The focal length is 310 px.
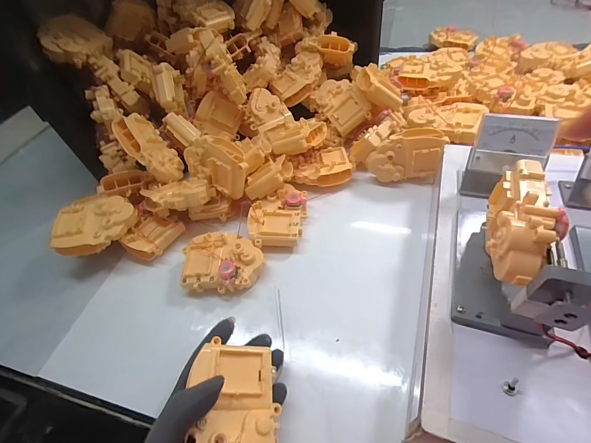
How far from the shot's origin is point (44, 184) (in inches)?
36.89

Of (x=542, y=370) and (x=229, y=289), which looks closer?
(x=542, y=370)

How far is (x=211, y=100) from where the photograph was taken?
1.572ft

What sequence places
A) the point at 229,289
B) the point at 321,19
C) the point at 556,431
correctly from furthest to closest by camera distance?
the point at 321,19, the point at 229,289, the point at 556,431

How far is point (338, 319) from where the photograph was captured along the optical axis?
0.338 metres

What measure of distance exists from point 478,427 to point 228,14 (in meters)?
0.609

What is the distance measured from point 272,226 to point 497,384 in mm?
267

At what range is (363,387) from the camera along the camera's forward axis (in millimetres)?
292

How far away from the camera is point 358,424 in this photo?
0.894 feet

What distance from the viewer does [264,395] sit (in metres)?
0.252

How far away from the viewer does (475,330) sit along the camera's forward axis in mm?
245

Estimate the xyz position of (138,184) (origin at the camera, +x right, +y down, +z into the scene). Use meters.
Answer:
(-0.214, -0.050, 0.423)

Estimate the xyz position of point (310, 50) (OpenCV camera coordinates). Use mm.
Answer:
(26, -289, 526)

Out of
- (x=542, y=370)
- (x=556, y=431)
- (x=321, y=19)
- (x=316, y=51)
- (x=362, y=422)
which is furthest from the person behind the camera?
(x=321, y=19)

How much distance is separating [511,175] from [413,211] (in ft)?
0.561

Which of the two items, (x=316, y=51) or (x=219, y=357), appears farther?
(x=316, y=51)

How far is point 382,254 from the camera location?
0.385m

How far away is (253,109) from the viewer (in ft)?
1.558

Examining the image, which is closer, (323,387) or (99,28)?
(323,387)

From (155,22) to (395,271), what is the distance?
55.3cm

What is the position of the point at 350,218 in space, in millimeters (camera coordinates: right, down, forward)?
(76, -4, 431)

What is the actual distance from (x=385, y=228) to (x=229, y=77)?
11.95 inches

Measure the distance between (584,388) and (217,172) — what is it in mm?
399
